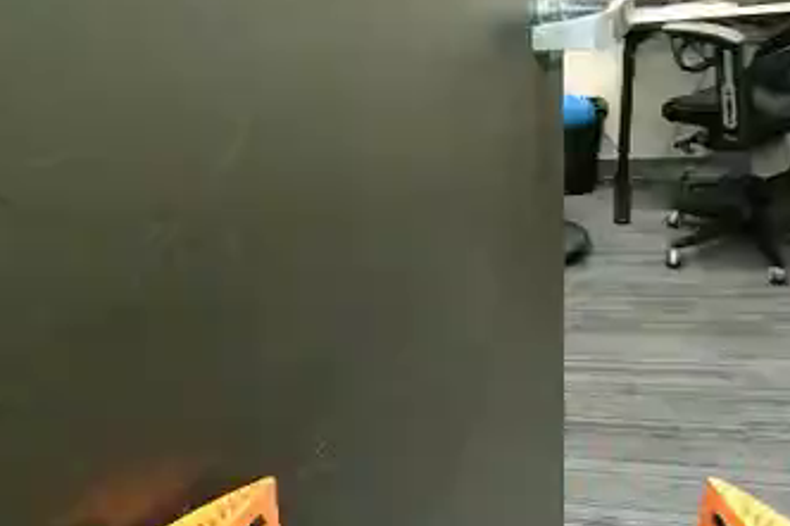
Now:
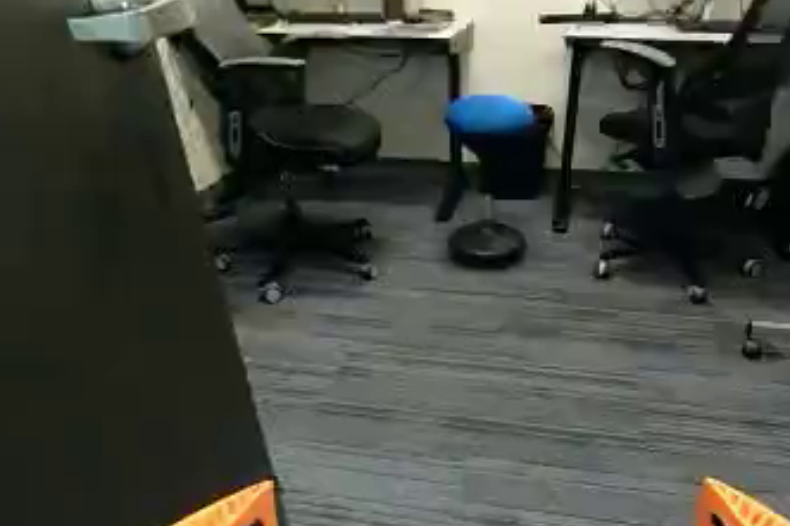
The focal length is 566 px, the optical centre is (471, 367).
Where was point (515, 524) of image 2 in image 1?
[615, 524]
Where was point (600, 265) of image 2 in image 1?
[672, 254]
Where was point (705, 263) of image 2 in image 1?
[784, 243]
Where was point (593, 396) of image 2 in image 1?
[681, 388]
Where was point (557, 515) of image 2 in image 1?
[660, 512]
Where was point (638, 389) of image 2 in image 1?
[728, 378]
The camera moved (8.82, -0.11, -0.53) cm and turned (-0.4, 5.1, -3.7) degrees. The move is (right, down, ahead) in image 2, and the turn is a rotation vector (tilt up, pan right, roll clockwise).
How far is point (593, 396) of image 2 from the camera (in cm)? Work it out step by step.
In image 1: (681, 388)
Lens distortion: small
Without the rotation = (681, 388) rotated by (0.4, -5.1, 3.7) degrees = (624, 395)
Disparity in x = 624 − 593 = 31 px
Pixels from centre = 624 − 471 = 153 px
Depth = (focal length × move right − pixels from centre × move ahead) ÷ disparity = (566 × 8.82 − 153 × (-0.53)) ÷ 31 = (4992.12 − (-81.09)) ÷ 31 = 5073.21 ÷ 31 = 163.7 cm
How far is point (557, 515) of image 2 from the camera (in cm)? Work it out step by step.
In image 1: (660, 512)
Lens distortion: small
Without the rotation = (660, 512) rotated by (0.4, -5.1, 3.7) degrees = (596, 514)
Disparity in x = 596 − 557 = 39 px
Pixels from centre = 596 − 471 = 125 px
Depth = (focal length × move right − pixels from centre × move ahead) ÷ disparity = (566 × 8.82 − 125 × (-0.53)) ÷ 39 = (4992.12 − (-66.25)) ÷ 39 = 5058.37 ÷ 39 = 129.7 cm
